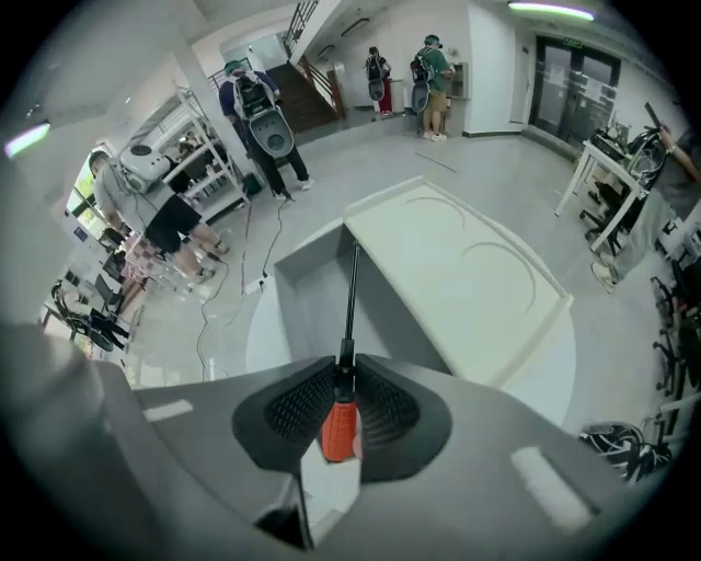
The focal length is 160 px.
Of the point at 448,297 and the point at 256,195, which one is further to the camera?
the point at 256,195

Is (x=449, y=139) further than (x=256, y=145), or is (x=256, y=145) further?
(x=449, y=139)

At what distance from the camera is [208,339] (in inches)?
44.78

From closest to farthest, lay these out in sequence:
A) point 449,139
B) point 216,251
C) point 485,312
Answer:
point 485,312, point 216,251, point 449,139

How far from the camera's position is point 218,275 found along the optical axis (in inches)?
59.82

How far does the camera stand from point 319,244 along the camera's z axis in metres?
0.26

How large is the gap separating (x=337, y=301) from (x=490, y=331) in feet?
0.62

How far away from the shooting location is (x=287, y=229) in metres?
1.59

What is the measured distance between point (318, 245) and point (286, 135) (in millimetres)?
1751

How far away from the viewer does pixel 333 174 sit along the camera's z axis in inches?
78.74

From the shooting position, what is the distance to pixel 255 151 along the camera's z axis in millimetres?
1366

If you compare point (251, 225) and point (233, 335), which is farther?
point (251, 225)

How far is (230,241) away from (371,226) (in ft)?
7.33

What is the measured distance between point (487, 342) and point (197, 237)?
7.564 ft

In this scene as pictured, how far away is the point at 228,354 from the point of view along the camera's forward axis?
40.54 inches

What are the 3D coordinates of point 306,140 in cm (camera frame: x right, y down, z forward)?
(-83.2, -260.7, 261.8)

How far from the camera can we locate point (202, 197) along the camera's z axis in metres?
2.40

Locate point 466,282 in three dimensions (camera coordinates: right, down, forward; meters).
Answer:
(0.106, 0.006, 0.132)

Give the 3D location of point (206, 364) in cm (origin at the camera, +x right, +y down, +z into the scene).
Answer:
(-118.3, 73.3, 102.0)

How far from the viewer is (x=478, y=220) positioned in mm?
158

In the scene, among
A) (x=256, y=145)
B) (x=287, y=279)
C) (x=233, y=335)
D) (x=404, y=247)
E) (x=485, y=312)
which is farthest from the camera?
(x=256, y=145)

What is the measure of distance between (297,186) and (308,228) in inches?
38.72

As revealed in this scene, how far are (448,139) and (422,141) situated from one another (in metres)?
0.50
